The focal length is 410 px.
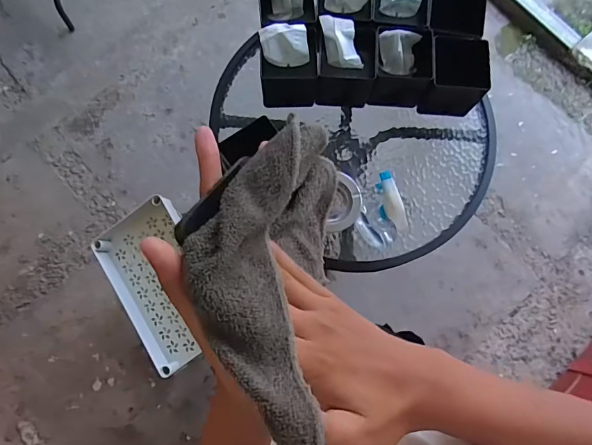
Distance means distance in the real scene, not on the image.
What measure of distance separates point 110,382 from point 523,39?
2.174 m

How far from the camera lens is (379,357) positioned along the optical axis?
10.60 inches

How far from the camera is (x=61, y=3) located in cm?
173.9

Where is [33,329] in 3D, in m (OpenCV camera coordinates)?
(-0.950, 0.389, 1.485)

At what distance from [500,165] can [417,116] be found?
928 mm

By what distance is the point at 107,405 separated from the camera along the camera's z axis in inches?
56.60

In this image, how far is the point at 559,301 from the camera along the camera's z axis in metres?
1.560

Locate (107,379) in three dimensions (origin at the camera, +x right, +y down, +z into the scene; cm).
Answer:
(-67.4, 56.2, 146.4)

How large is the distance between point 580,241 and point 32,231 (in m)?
2.109

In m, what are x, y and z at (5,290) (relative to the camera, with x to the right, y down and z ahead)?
(-1.074, 0.251, 1.517)

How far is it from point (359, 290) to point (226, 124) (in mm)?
816

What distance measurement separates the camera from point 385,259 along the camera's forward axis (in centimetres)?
83.1

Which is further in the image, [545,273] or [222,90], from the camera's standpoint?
[545,273]

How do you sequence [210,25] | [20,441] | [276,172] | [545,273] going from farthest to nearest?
[210,25] > [545,273] > [20,441] > [276,172]

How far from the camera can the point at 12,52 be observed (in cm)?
172.9

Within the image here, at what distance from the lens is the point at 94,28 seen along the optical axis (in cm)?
174.3

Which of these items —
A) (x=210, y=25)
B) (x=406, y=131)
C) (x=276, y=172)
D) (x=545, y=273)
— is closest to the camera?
(x=276, y=172)

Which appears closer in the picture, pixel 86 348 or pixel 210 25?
pixel 86 348

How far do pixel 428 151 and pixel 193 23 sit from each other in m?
1.349

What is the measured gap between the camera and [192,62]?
1.730 metres

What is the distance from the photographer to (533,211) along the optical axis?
1615 mm

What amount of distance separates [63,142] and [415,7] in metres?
1.430

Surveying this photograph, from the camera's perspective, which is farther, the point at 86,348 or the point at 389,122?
the point at 86,348
